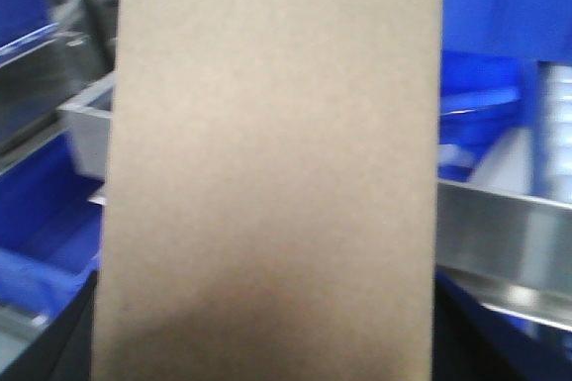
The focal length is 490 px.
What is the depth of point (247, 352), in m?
0.077
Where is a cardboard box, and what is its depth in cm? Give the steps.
Position in the image: (270, 174)
Edges: (108, 179), (435, 189)
Span in pixels = sqrt((435 - 108)^2 + (189 - 179)^2) = 327 px
Actual span: about 5.5 cm
Depth = focal length * actual span / span in pixels = 490 * 5.5 / 327 = 8.2 cm
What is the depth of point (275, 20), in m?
0.080
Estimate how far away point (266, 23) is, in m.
0.080
